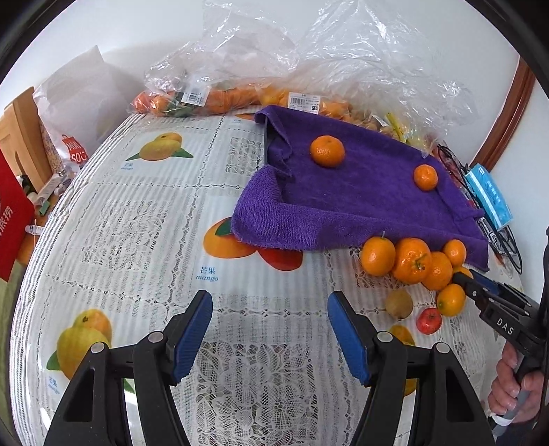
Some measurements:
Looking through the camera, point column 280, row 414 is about 9.4 centimeters away.
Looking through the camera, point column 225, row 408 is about 9.2 centimeters away.
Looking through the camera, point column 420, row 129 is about 28.2 centimeters away.
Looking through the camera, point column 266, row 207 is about 15.4 centimeters away.
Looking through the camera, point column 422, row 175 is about 27.3 centimeters away.
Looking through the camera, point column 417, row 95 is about 24.0 centimeters away.
